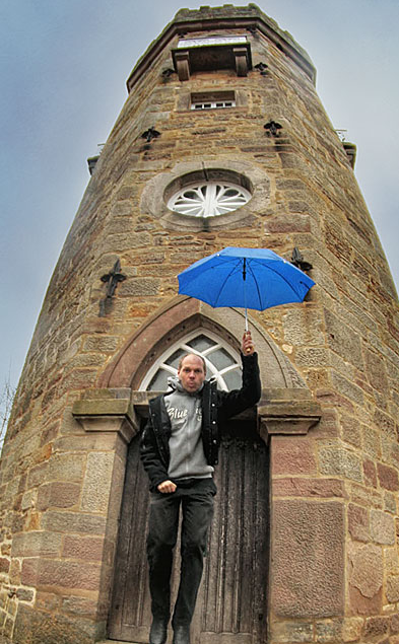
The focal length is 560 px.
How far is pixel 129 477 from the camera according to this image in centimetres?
488

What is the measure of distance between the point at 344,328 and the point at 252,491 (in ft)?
5.96

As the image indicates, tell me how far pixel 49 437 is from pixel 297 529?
2.40m

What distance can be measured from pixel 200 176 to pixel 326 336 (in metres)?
2.80

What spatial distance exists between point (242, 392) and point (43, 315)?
189 inches

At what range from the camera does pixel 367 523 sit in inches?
175

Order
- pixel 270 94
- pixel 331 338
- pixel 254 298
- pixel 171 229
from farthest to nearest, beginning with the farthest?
pixel 270 94 → pixel 171 229 → pixel 331 338 → pixel 254 298

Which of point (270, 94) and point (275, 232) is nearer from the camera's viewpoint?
point (275, 232)

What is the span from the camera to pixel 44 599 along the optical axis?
4289mm

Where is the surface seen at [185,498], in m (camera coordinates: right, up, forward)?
(-0.09, -1.11, 3.43)

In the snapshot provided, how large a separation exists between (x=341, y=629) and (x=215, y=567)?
1150mm

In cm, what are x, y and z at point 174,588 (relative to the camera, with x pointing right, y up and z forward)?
(-21, -223, 450)

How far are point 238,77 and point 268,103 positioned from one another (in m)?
0.96

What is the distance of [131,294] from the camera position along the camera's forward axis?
557 centimetres

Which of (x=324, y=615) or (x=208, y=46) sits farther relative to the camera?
(x=208, y=46)

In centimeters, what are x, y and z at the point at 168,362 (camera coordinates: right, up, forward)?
(-29, -39, 524)

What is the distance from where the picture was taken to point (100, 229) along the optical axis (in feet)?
22.0

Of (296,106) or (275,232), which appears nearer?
(275,232)

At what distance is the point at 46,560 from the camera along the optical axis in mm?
4377

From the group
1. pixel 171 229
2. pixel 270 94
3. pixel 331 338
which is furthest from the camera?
pixel 270 94

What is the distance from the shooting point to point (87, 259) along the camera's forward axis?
6.53 metres

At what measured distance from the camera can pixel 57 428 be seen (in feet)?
16.2

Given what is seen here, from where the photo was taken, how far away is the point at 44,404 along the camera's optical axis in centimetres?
570
